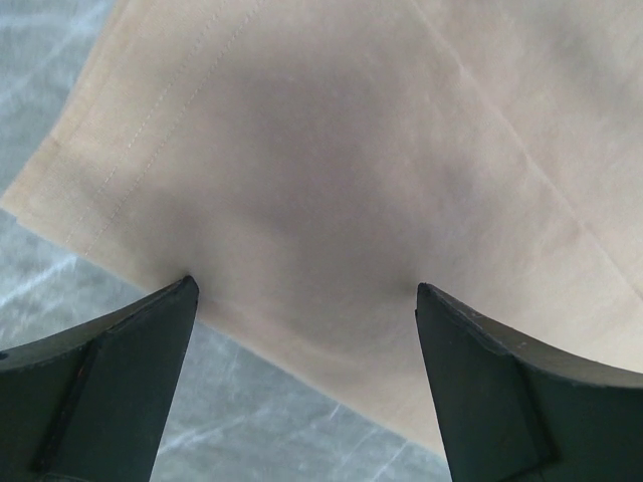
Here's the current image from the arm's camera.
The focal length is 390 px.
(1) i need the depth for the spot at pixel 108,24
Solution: 112 mm
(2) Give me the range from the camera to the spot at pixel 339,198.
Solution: 140 mm
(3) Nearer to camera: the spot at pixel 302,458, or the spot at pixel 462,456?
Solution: the spot at pixel 462,456
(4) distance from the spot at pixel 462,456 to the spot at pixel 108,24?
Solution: 154 mm
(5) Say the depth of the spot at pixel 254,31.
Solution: 115 mm
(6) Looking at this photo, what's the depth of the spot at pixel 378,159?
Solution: 134 mm
